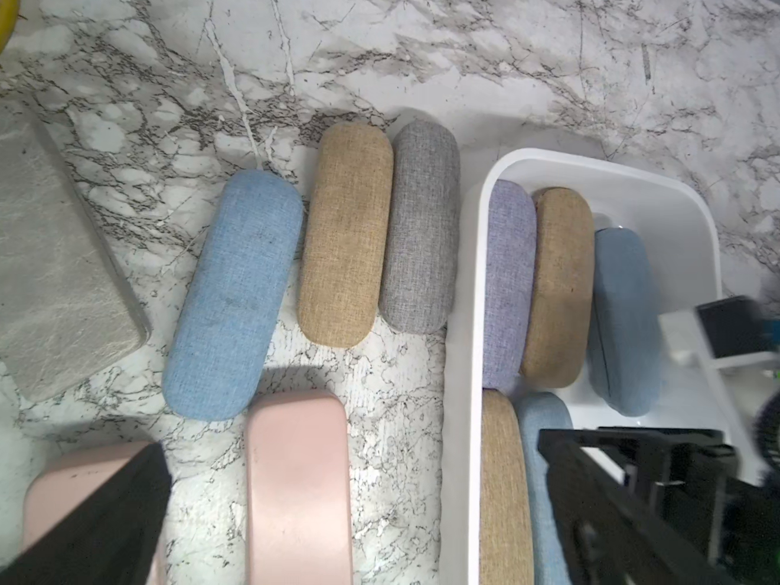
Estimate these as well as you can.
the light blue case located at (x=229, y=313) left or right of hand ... Left.
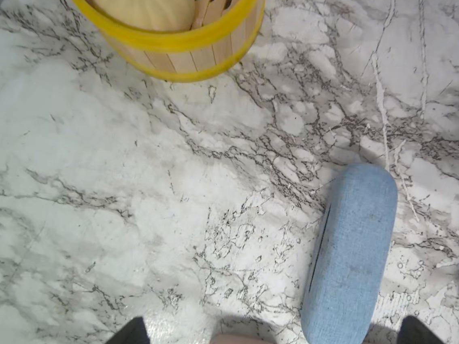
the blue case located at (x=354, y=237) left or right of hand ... Right.
